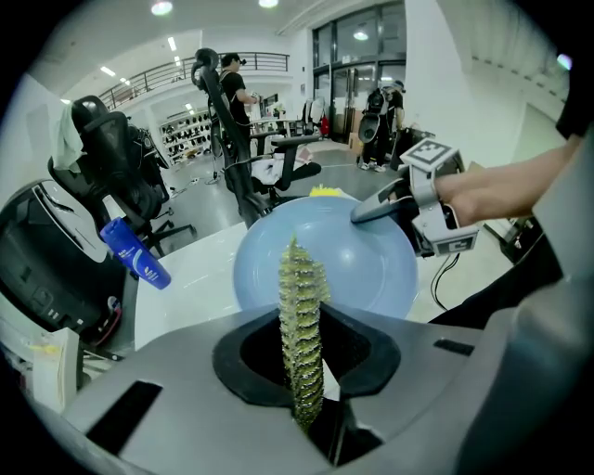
Input: Taking point (253, 295) as the reference, how far behind it is point (189, 301) in depth?
Output: Point (189, 301) is farther by 4.0 cm.
Input: What's the depth to point (329, 121)?
Output: Maybe 373.0 cm.
Input: I wonder if point (393, 221) is further away from the camera than point (208, 200). Yes or no?
Output: no
Input: Find the distance between point (188, 125) and the camera.
Output: It's about 301.5 cm away.
Input: Point (198, 253) — depth?
Output: That's 30.2 cm.
Input: What's the as-the-crow-flies distance from point (189, 301) to point (329, 121)?
Output: The distance is about 525.5 cm.
Input: Next, the distance between point (198, 253) and point (188, 125).
Output: 548.6 cm or so.
